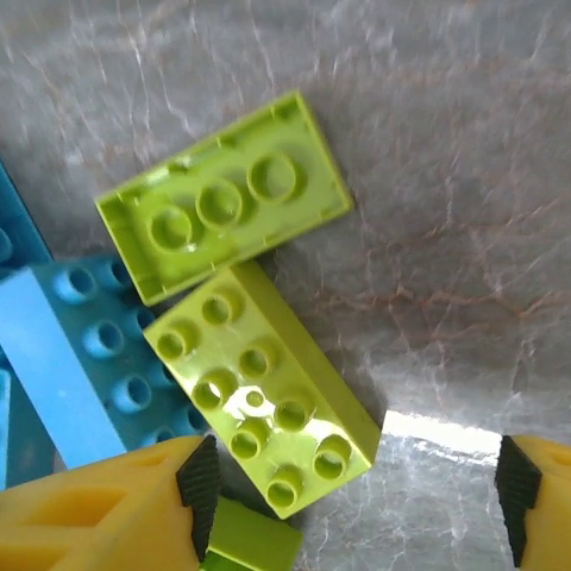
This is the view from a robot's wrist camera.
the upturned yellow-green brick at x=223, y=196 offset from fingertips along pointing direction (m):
0.053
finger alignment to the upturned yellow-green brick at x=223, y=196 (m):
0.036 to the left and 0.039 up
